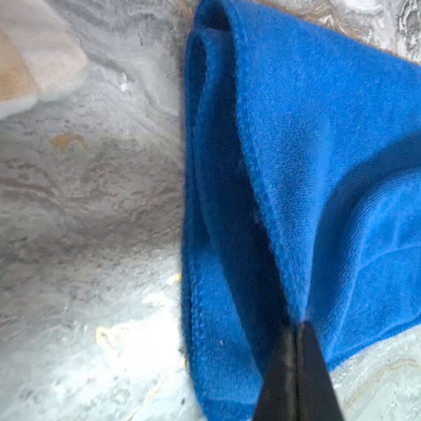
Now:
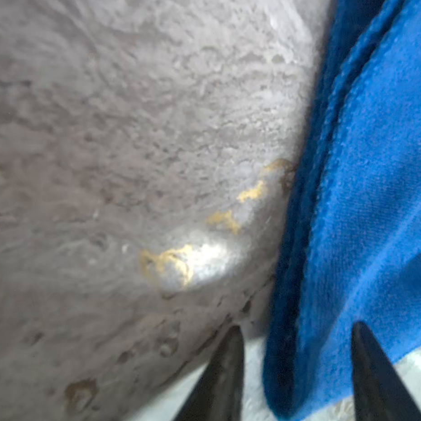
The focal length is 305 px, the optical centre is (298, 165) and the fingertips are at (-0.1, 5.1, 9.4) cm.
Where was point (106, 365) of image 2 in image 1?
[76, 411]
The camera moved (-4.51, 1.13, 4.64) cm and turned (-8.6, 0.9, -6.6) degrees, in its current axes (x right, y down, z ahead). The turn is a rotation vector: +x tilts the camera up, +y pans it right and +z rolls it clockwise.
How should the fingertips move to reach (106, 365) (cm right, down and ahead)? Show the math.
Match in image 1: (76, 411)
Lens distortion: small, but non-square pixels can throw off triangulation
Depth ≈ 7.7 cm
Right of the camera ≈ -4.8 cm
Down from the camera ≈ 4.7 cm
From the fingertips = (right, down, depth) − fingertips = (-4.8, 4.7, 7.7) − (-0.1, 5.1, 9.4) = (-4.7, -0.4, -1.7) cm
Would closing now pinch that exact spot? maybe
